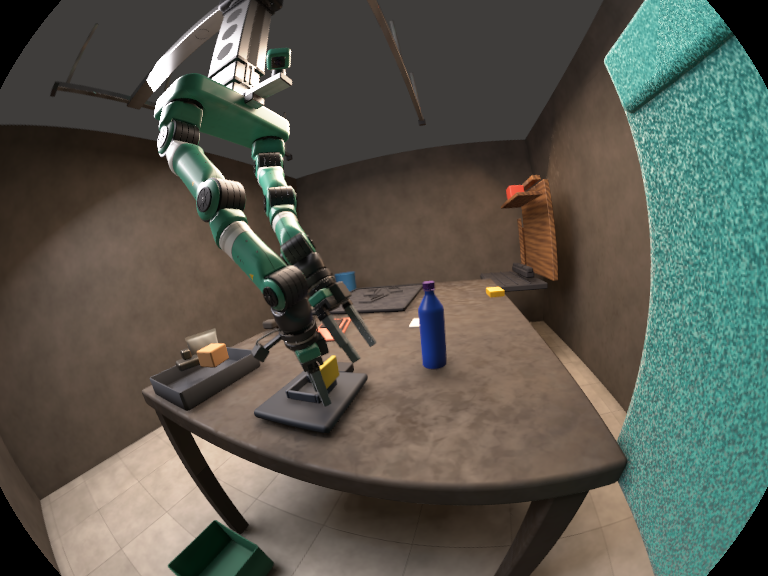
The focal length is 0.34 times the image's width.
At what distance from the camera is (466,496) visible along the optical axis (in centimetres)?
28.6

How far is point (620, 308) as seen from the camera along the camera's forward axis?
1.225 metres

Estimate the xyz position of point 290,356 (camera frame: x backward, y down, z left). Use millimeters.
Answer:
(-899, 253, 345)

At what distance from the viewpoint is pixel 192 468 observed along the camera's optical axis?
1.972 feet

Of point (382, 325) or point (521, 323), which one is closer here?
point (521, 323)

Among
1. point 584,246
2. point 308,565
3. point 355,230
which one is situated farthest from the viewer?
point 355,230

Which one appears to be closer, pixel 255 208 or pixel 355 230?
pixel 255 208

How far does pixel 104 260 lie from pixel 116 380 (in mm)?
891

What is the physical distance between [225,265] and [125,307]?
1.207m

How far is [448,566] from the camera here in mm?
541

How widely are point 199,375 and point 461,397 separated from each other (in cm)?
84.7

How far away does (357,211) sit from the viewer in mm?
3513

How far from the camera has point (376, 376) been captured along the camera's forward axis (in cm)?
69.0

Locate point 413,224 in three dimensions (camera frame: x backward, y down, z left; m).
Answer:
(-3.335, -0.832, -0.387)

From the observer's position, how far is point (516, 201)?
6.631 ft

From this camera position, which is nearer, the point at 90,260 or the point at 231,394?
the point at 231,394

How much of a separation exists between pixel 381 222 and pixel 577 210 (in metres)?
2.416

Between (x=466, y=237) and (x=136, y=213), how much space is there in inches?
139.77

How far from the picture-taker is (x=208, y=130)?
59.6 centimetres

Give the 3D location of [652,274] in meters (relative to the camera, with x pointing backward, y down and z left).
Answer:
(-0.220, -0.018, -0.367)

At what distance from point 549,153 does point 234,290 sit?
3.639 m

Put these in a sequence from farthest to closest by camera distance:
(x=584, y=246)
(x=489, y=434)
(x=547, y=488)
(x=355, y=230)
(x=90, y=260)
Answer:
(x=355, y=230) > (x=584, y=246) > (x=90, y=260) > (x=489, y=434) > (x=547, y=488)

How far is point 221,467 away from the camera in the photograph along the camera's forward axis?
1103 millimetres
